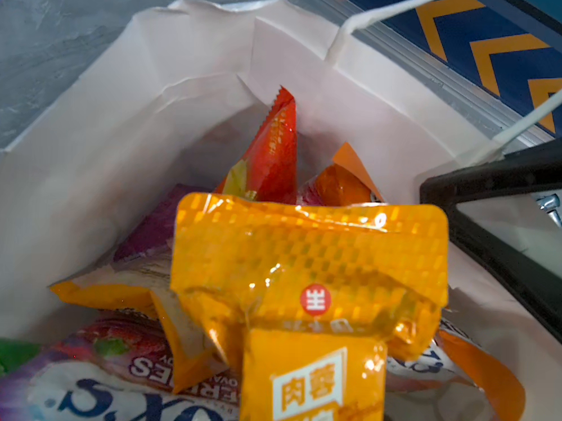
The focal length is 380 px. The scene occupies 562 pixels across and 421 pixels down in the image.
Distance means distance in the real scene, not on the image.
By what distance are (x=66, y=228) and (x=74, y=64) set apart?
354 millimetres

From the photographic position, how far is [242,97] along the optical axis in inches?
7.51

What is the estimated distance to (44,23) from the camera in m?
0.474

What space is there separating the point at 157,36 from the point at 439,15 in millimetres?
446

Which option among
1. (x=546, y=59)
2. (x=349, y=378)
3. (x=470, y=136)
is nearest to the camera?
(x=349, y=378)

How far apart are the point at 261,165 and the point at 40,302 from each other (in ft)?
0.385

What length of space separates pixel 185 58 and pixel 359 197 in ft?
0.289

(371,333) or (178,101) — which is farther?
(178,101)

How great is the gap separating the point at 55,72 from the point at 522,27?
1.730 feet

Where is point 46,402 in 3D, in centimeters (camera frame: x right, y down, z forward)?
(-7.0, 5.5, 11.8)

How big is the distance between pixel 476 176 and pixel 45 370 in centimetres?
15.7

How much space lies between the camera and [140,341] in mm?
169

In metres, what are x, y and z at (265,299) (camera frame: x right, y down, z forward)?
(-0.003, 0.019, 0.086)

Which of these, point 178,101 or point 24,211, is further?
point 178,101

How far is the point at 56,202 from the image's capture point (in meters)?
0.158

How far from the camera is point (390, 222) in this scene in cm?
9.2

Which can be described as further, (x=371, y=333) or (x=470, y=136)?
(x=470, y=136)

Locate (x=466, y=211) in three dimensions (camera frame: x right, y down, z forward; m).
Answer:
(0.071, 0.000, 0.140)

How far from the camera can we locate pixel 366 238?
0.091 meters

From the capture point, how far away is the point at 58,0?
48.6 cm

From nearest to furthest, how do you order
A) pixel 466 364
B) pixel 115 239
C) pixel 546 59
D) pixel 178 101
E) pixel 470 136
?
pixel 470 136, pixel 466 364, pixel 178 101, pixel 115 239, pixel 546 59

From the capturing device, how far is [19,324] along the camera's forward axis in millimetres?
167

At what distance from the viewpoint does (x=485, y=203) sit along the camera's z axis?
134 millimetres
